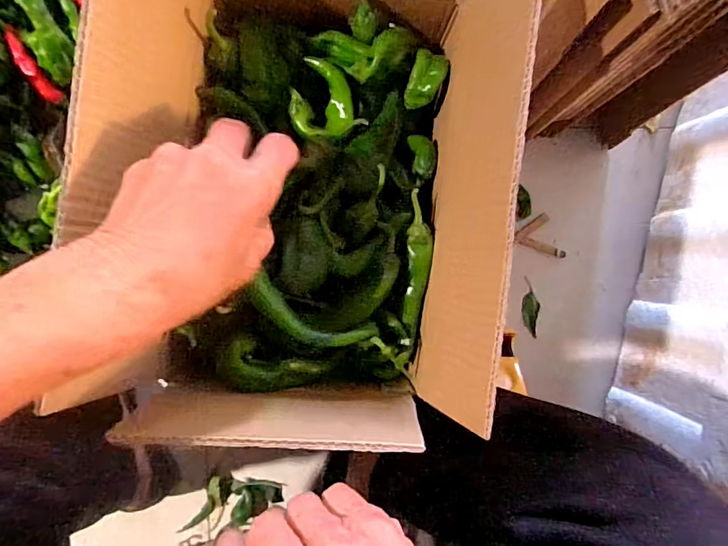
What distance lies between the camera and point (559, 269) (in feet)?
2.111

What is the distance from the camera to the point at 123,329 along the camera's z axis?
20.4 cm

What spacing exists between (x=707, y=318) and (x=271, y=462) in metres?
0.560

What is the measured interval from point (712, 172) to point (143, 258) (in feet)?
1.980

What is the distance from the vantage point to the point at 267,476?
627mm

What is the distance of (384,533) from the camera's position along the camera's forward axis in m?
0.210

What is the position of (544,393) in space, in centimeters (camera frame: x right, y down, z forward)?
(25.0, 16.6, 63.0)

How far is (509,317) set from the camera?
651mm

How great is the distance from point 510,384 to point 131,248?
1.539ft

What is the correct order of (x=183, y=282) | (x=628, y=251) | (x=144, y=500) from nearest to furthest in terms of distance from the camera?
(x=183, y=282) < (x=144, y=500) < (x=628, y=251)

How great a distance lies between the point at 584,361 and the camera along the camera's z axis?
627mm

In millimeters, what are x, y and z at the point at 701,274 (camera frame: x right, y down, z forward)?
(385, 2, 514)

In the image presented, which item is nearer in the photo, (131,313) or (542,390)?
(131,313)

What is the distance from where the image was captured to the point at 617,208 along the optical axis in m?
0.619

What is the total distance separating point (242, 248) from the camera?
0.811ft

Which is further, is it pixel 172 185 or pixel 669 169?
pixel 669 169

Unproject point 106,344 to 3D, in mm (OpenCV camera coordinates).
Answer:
(-109, 31, 202)

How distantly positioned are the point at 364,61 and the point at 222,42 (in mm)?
98

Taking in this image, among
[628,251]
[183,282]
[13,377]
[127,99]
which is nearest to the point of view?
[13,377]

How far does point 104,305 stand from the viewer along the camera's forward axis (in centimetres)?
20.0

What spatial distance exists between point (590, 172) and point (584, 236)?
88 millimetres

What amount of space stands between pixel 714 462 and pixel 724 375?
0.086 m
